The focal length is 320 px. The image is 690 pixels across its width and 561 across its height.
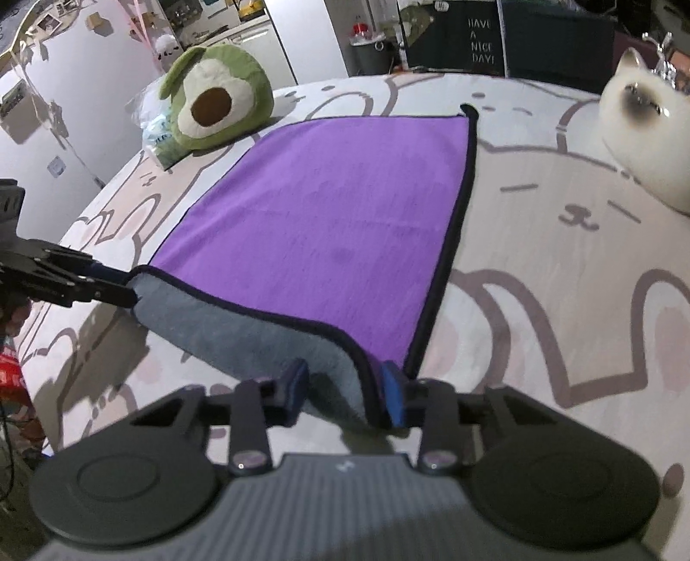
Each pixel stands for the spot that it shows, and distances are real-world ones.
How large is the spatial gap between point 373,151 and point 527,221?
17.2 cm

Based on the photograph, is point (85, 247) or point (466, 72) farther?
point (466, 72)

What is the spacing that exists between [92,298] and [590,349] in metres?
0.370

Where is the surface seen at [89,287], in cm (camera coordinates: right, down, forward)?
(-21.7, -0.5, 21.0)

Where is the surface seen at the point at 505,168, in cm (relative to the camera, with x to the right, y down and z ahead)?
(14.7, -11.3, 25.1)

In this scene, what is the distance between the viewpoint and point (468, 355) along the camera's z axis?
171 millimetres

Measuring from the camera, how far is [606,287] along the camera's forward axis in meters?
0.163

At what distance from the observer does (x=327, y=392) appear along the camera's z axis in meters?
0.163

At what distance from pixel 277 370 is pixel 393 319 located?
7.7cm

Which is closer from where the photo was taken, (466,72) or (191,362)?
(191,362)

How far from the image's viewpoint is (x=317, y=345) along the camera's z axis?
17.8 cm

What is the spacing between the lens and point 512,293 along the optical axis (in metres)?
0.184

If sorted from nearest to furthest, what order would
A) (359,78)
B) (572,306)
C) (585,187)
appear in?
(572,306), (585,187), (359,78)

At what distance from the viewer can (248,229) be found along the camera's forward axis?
28.4 cm

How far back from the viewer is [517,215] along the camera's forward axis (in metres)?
0.217

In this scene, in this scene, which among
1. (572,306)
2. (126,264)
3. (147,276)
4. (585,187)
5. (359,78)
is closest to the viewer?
(572,306)

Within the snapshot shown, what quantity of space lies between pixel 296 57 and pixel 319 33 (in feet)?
0.944

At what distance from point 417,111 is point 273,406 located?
38.7 cm

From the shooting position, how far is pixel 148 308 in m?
0.251

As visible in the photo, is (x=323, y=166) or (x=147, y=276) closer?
(x=147, y=276)

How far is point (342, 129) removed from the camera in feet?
1.160

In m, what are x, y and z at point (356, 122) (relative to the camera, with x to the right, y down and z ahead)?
(0.015, -0.211, 0.357)

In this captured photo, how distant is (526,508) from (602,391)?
0.489ft
